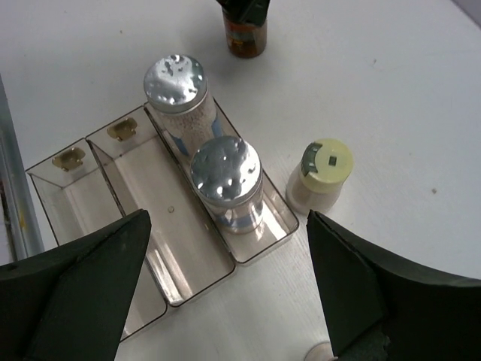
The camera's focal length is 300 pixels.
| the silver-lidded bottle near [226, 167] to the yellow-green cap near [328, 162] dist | 4.1 in |
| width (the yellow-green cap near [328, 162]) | 1.8 in |
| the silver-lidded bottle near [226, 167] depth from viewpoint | 9.2 in |
